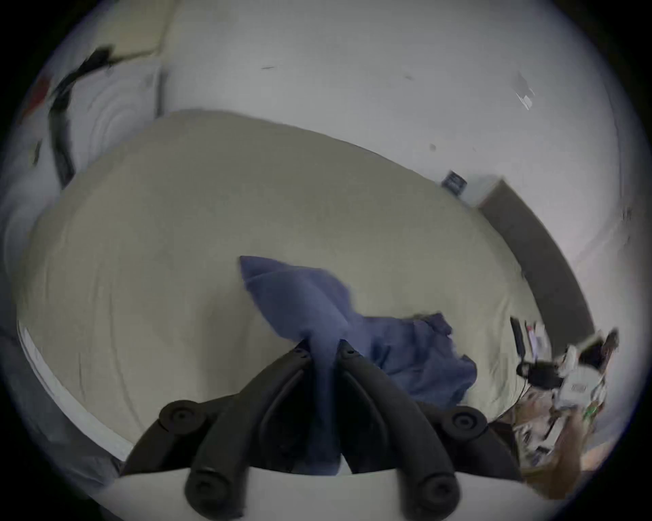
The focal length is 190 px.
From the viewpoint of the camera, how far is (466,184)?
1035mm

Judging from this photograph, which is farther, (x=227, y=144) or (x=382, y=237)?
(x=227, y=144)

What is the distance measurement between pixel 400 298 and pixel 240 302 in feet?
0.883

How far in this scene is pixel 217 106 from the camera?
0.703 meters

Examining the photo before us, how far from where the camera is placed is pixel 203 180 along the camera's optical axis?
35.9 cm

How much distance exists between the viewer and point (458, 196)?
3.667 ft

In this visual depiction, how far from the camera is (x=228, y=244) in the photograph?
0.946ft

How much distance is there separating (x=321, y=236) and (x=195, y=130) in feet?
2.323

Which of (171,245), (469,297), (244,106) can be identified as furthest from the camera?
(244,106)

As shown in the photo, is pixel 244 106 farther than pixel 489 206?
No

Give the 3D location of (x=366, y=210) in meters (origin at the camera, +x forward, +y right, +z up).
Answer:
(0.480, 0.104, 0.132)

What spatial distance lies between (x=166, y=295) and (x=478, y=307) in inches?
26.17

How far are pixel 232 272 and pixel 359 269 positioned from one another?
0.213m

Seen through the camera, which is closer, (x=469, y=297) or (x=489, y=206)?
(x=469, y=297)

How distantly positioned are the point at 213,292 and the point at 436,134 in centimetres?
123.7

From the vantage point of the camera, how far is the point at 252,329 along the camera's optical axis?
22.5cm

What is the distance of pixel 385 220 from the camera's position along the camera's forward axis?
479mm

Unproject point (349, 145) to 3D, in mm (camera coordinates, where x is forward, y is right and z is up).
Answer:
(872, 117, 597)

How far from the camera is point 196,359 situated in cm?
17.8

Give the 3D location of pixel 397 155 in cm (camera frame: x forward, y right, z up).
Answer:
(94.9, 40.4, 60.7)

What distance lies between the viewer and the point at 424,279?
39.1 centimetres

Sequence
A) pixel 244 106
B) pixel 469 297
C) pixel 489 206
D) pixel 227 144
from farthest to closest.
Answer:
pixel 489 206
pixel 244 106
pixel 227 144
pixel 469 297

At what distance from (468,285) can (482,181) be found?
1.102m
